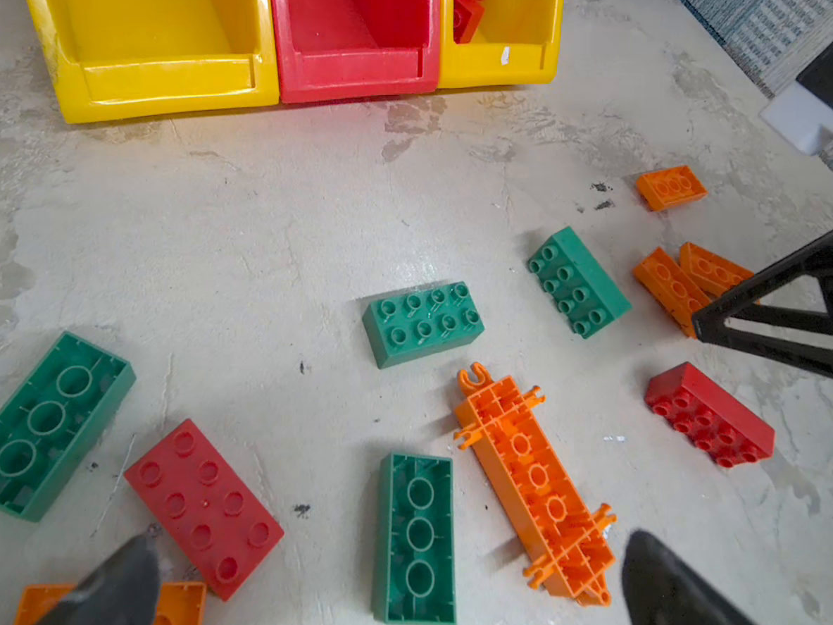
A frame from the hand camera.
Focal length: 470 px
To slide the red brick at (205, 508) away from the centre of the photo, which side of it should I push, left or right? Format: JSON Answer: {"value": "right"}
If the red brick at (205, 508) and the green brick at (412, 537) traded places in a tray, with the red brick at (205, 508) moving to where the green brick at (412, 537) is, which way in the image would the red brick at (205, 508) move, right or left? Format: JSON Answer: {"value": "right"}
